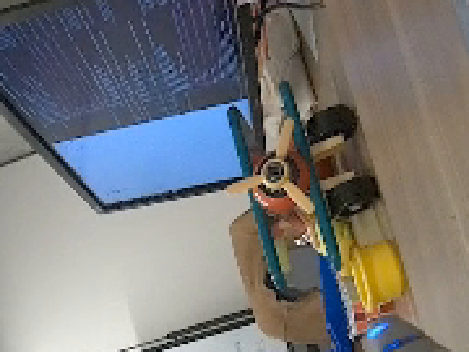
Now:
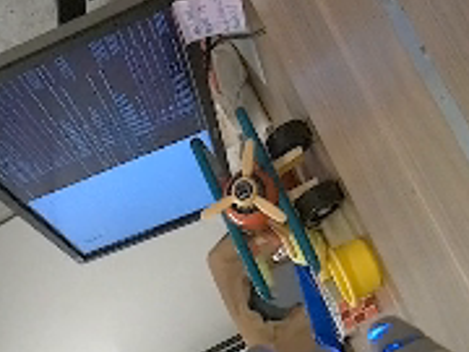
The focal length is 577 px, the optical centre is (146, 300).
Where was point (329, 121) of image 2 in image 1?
[375, 116]
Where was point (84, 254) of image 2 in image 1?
[104, 205]
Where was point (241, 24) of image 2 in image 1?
out of view
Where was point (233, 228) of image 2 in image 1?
[257, 207]
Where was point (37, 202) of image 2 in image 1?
[62, 145]
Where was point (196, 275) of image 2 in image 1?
[215, 242]
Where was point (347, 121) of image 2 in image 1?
[394, 120]
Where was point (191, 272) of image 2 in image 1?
[210, 238]
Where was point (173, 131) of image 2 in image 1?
[211, 95]
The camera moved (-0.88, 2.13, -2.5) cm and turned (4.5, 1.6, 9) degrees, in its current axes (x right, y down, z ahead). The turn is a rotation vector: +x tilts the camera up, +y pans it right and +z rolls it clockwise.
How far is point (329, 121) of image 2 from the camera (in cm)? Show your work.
In image 1: (375, 116)
Lens distortion: small, but non-square pixels can throw off triangulation
Estimated depth ≈ 53.2 cm
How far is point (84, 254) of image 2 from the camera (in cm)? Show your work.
In image 1: (104, 205)
Lens distortion: small, but non-square pixels can throw off triangulation
Estimated depth ≈ 123.7 cm
